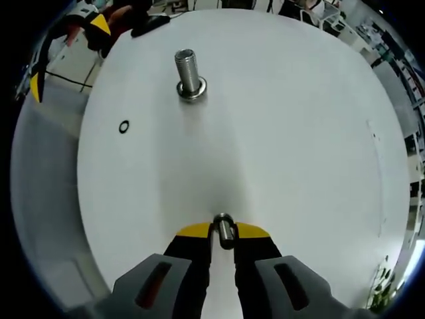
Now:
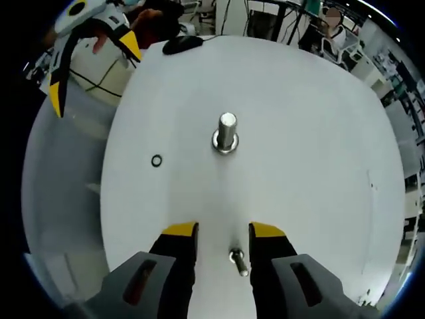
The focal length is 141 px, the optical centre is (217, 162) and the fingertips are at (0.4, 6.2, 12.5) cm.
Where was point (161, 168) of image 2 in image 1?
[129, 133]
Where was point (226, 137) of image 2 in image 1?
[189, 76]
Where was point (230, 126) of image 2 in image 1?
[186, 59]
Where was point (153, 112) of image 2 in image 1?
[122, 85]
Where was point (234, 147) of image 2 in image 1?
[203, 91]
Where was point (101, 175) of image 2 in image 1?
[77, 161]
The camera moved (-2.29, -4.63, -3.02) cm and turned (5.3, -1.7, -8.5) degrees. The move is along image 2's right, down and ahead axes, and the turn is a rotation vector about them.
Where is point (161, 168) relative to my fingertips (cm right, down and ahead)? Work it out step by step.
In image 1: (129, 133)
Lens distortion: too large to triangulate
Depth by eye ~ 18.8 cm
Right of the camera ~ -7.8 cm
Down from the camera ~ 0.9 cm
From the fingertips = (right, down, depth) - fingertips = (-7.8, 0.9, 18.8) - (0.4, 6.2, 12.5) = (-8.2, -5.3, 6.3) cm
Between the fingers? no
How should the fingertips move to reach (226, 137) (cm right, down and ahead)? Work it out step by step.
In image 1: (189, 76)
Lens distortion: too large to triangulate
Depth by eye ~ 15.4 cm
Right of the camera = (x - centre x) * depth / focal length = (226 - 217) * 15.4 / 141 = 1.0 cm
Down from the camera = (y - centre y) * depth / focal length = (137 - 162) * 15.4 / 141 = -2.7 cm
From the fingertips = (right, down, depth) - fingertips = (1.0, -2.7, 15.4) - (0.4, 6.2, 12.5) = (0.6, -8.9, 2.9) cm
Between the fingers? no
